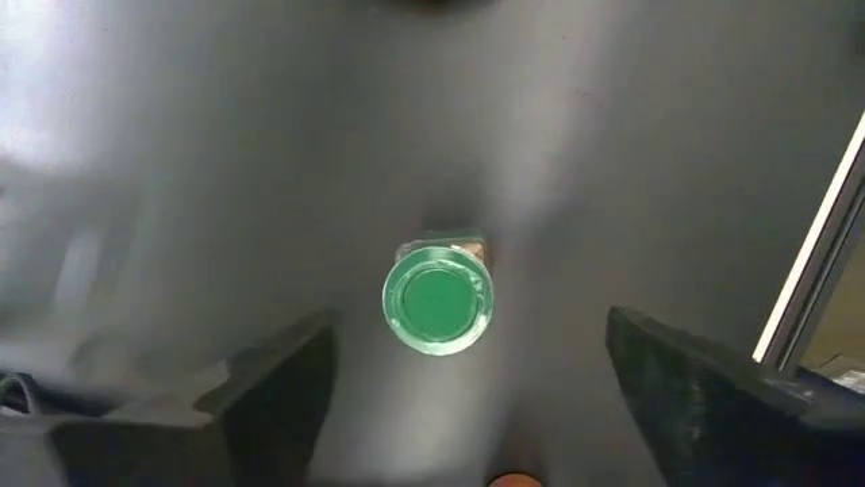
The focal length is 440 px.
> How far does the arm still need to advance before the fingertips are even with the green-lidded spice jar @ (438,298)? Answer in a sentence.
Moving straight along its axis, the tool tip reaches the level of the green-lidded spice jar @ (438,298) after 5.7 cm.
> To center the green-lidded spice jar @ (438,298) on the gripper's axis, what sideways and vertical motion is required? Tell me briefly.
Shift 0.9 cm to the left and 2.1 cm down.
